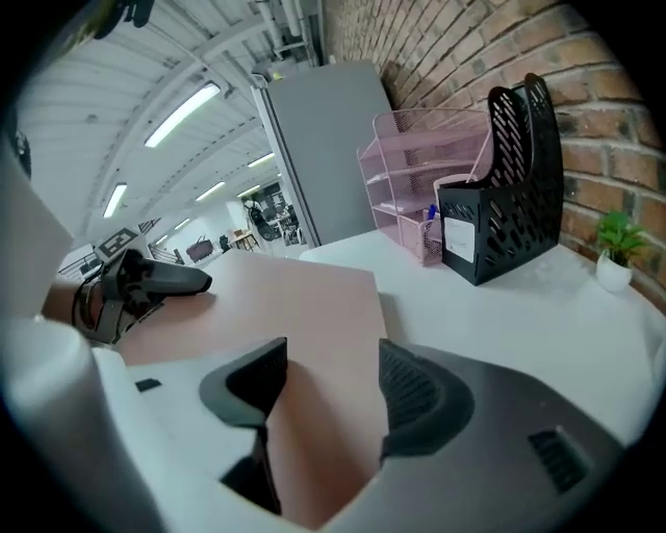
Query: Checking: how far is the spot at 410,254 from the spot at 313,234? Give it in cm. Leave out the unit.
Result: 49.5
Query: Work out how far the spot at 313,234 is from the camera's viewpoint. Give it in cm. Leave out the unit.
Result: 71.6
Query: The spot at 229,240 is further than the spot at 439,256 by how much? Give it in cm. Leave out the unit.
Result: 325.8
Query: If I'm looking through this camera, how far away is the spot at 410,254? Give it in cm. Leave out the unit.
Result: 30.2
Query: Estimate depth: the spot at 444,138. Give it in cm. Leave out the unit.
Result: 22.9
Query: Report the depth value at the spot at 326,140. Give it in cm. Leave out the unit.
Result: 54.7
